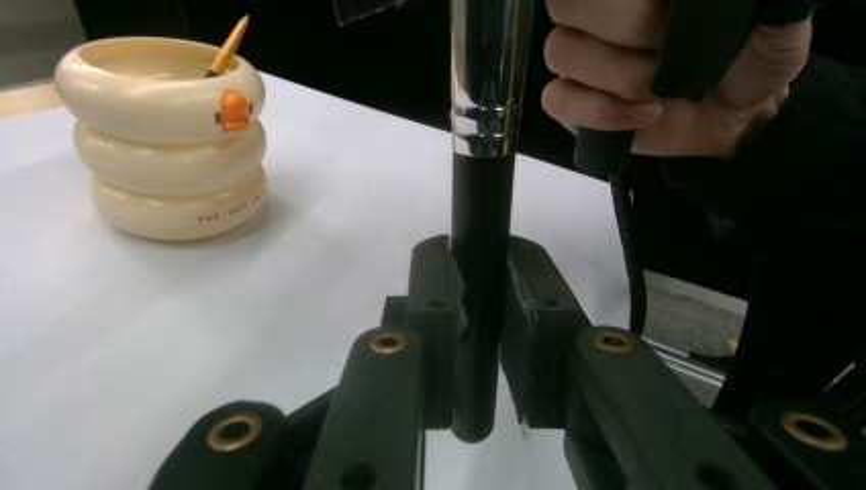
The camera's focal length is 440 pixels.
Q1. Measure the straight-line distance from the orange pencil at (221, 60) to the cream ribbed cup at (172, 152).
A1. 0.070 meters

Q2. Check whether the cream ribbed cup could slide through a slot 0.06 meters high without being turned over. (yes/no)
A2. No

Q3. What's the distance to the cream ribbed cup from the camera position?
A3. 0.238 meters

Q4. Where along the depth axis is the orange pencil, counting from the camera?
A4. 0.267 meters

